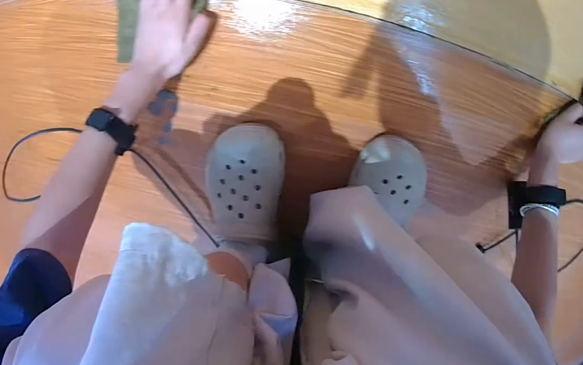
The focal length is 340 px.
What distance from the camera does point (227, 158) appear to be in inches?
16.15

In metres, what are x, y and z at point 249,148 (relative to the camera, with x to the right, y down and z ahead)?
(-0.050, -0.041, 0.399)

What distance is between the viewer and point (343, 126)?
16.58 inches

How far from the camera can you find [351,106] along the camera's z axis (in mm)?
404

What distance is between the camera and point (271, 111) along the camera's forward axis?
0.42 metres

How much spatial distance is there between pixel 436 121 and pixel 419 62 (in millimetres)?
82

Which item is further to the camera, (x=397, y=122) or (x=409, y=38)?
(x=397, y=122)

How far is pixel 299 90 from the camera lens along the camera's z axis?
402mm

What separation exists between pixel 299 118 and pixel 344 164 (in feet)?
0.29

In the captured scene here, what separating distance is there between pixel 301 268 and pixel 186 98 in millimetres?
278

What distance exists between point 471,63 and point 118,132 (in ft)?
1.39

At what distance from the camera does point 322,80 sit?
391 millimetres

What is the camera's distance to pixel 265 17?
354mm

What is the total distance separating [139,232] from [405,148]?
0.33m

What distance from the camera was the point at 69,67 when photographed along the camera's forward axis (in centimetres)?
40.4

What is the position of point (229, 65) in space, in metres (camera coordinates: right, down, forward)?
(-0.073, -0.141, 0.387)

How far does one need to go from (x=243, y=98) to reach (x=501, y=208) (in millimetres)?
434

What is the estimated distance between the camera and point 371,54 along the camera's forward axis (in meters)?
0.37

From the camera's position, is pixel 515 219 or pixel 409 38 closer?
pixel 409 38

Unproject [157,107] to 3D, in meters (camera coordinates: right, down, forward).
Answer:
(-0.182, -0.102, 0.425)
